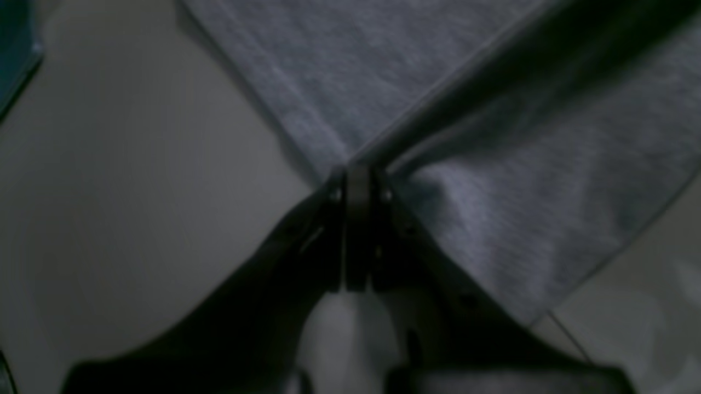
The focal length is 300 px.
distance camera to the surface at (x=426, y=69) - 16 cm
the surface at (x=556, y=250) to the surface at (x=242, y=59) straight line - 20 cm
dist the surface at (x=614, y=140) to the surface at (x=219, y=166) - 21 cm
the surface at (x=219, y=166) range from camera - 19 cm
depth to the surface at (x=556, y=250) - 13 cm
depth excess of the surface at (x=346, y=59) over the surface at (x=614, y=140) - 4 cm
